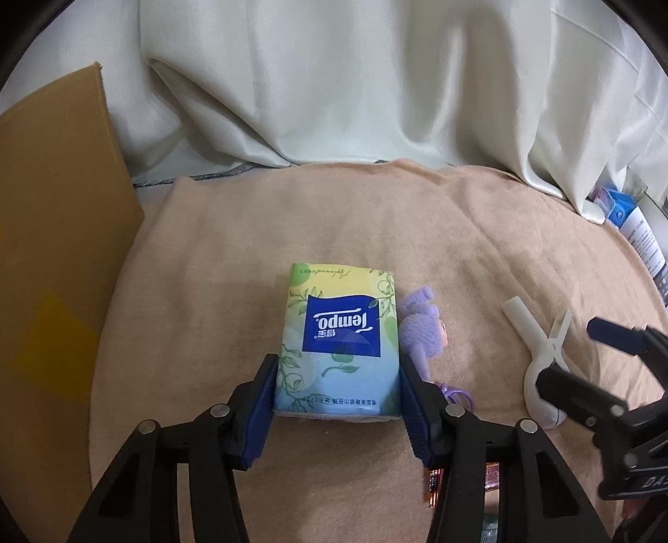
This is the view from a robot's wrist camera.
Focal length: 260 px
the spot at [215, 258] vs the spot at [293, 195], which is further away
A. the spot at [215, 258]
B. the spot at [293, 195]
B
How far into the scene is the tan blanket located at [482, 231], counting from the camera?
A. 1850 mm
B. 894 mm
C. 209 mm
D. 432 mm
C
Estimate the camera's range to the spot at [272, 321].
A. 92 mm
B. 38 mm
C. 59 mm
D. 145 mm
D
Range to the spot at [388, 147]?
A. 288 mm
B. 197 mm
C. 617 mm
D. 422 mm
A
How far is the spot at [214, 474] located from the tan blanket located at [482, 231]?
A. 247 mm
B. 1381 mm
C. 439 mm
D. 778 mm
A
